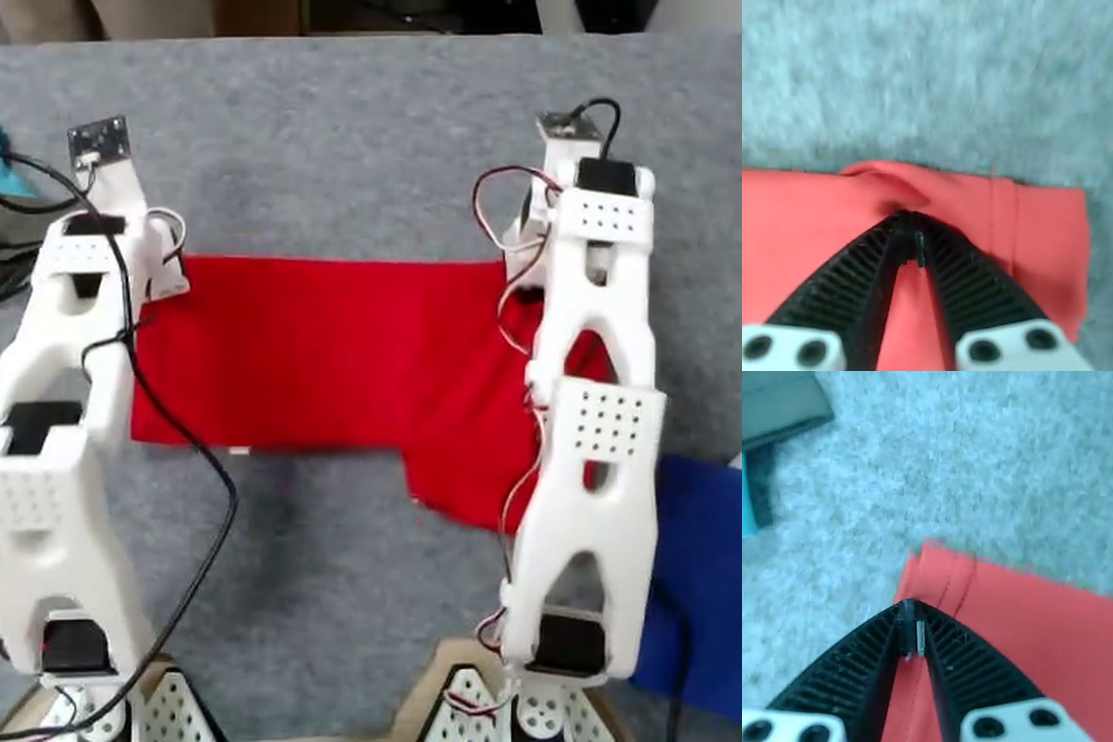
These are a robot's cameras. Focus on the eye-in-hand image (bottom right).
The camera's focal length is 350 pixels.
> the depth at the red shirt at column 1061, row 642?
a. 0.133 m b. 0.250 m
a. 0.133 m
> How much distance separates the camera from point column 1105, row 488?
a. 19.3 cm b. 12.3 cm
b. 12.3 cm
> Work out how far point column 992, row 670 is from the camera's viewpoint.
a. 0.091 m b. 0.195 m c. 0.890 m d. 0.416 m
a. 0.091 m
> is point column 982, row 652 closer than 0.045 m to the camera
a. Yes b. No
b. No
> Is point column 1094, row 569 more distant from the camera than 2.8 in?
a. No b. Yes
b. Yes
